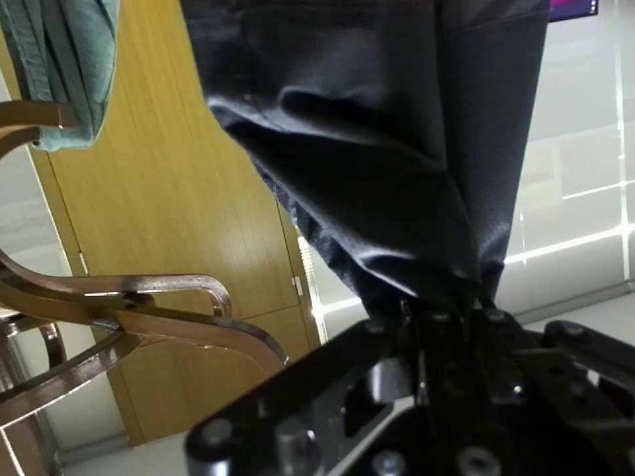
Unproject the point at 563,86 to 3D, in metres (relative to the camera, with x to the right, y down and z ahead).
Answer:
(1.410, -0.872, 2.496)

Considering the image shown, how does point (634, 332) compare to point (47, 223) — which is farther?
point (634, 332)

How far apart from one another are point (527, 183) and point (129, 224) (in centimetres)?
215.9

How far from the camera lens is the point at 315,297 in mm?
2352

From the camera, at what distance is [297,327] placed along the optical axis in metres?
2.393

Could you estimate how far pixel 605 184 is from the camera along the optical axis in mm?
2661

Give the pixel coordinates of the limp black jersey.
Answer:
[376,131]

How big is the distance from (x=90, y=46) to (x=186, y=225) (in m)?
1.814

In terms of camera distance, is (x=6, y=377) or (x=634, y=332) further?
(x=634, y=332)

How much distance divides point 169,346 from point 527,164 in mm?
2241

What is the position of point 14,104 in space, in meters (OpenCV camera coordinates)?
(-0.210, -0.093, 0.332)

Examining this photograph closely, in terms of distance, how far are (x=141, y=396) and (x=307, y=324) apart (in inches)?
38.32

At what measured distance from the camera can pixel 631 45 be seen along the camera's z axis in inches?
98.71

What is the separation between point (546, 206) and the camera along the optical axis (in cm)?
262.9

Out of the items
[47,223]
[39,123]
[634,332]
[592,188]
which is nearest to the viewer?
[39,123]

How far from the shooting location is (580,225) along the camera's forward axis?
2695mm

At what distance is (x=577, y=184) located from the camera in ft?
8.638

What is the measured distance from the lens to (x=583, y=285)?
2.791 metres
